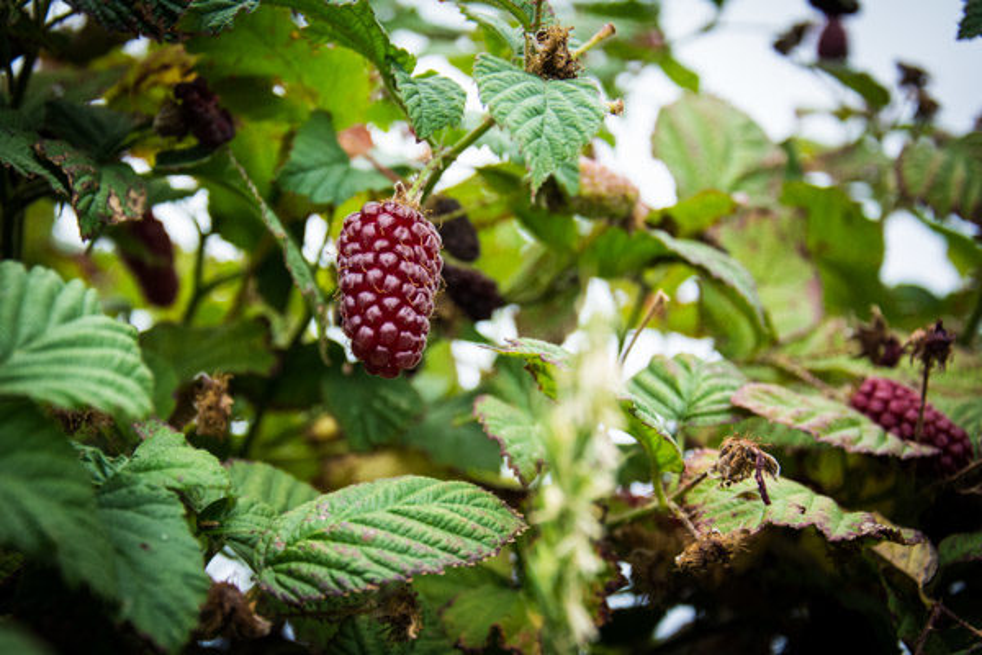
So how far away from us is the blackberry @ (388, 284) in this picture (metres)? Leave out the unit. 0.251
Length of the blackberry @ (388, 284) (metres)? Leave out the unit. 0.037
How wide is the blackberry @ (388, 284) from the gripper's point of view (metres)? Leave out the unit. 0.021
How far away does the green leaf @ (380, 536) sit from the point where this was shot (metres)? Leave out the unit. 0.236
